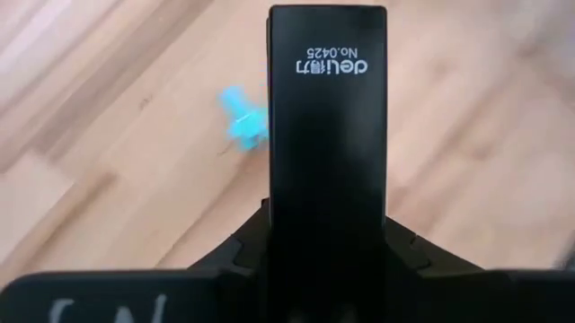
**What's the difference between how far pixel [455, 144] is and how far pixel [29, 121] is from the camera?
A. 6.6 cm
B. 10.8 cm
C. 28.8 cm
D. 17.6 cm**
A

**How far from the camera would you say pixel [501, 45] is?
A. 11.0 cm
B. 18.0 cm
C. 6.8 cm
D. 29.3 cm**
D

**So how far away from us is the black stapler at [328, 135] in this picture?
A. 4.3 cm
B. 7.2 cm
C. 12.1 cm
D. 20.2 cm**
B

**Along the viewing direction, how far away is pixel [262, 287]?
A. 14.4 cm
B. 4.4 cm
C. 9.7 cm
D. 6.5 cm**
D

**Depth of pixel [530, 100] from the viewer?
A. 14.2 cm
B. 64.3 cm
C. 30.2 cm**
C

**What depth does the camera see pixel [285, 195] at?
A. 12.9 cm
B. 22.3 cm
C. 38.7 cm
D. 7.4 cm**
D

